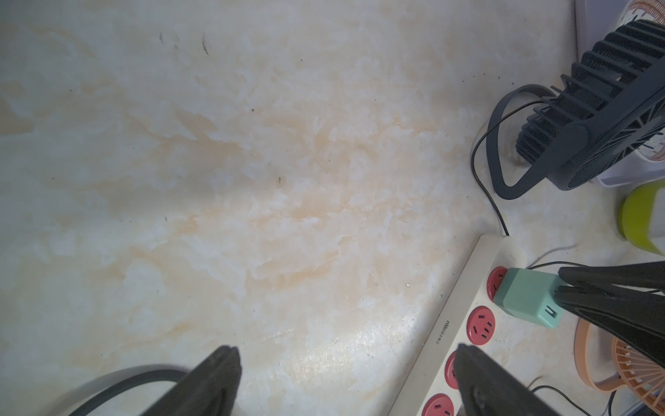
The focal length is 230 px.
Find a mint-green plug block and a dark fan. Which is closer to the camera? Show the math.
Mint-green plug block: at (525, 292), depth ≈ 21.4 cm
Dark fan: at (590, 124), depth ≈ 18.5 cm
Depths: 18.5 < 21.4
Closer: dark fan
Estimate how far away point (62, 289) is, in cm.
15.2
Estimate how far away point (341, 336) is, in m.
0.213
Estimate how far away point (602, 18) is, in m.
0.307
